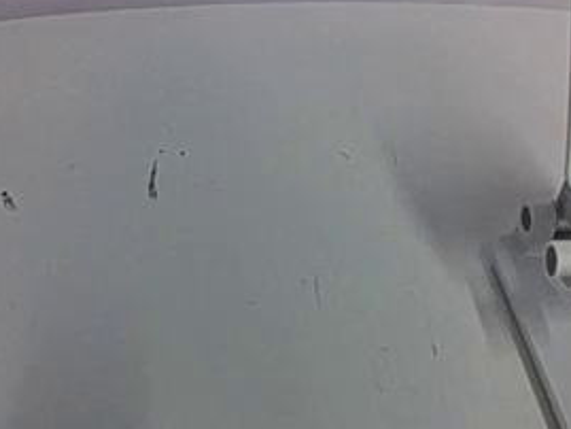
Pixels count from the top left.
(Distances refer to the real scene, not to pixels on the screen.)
The direct distance between the spot at pixel column 291, row 7 and the spot at pixel column 211, row 379 works out to 29.2 centimetres.
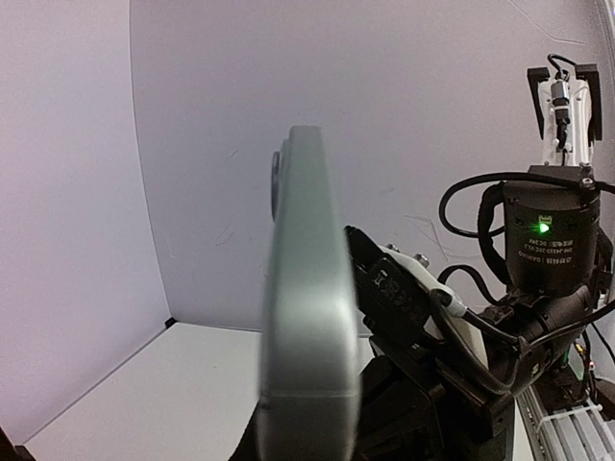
The direct distance between the spot at pixel column 554, row 225 and the spot at pixel column 390, row 137 works out to 46.0 centimetres.
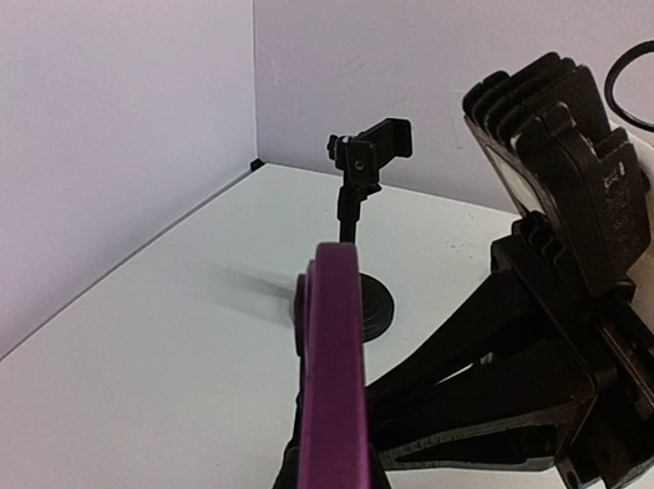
The direct distance between the spot at pixel column 415, row 9 and the spot at pixel column 162, row 388 works out to 66.0 centimetres.
